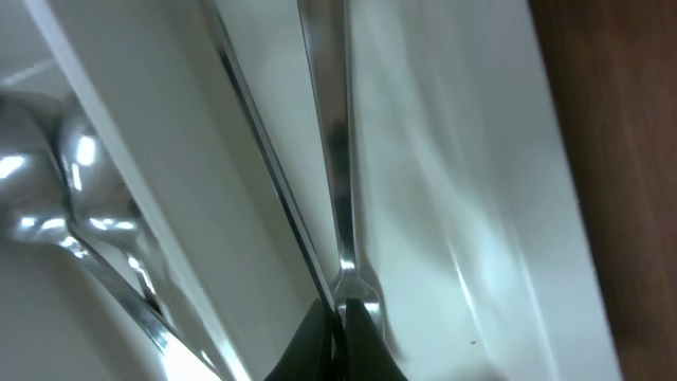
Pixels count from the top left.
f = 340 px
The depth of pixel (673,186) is 15.5 cm.
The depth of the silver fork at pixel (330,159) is 14.6 cm.
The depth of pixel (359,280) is 15.7 cm.
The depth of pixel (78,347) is 15.9 cm.
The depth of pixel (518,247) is 15.2 cm.
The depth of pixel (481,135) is 14.4 cm.
